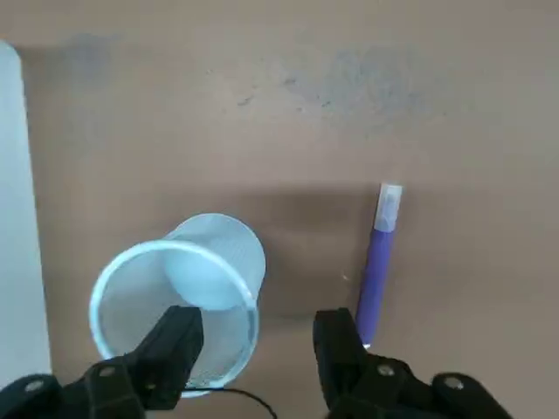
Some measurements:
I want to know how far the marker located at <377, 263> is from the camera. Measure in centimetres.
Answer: 26.1 cm
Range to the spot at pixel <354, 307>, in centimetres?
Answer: 27.4 cm
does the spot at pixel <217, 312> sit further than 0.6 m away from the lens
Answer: no
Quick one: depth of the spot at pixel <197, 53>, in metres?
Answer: 0.243 m
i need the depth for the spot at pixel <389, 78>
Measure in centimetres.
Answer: 24.2 cm
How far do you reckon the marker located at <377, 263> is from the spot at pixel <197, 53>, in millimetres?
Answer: 206 mm
